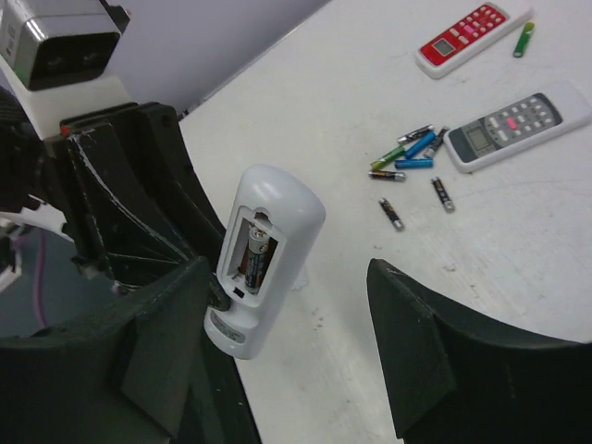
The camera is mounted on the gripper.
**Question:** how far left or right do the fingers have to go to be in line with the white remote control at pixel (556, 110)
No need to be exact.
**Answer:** right by 27 centimeters

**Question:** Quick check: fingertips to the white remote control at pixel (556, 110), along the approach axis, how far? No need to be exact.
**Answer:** 24 centimeters

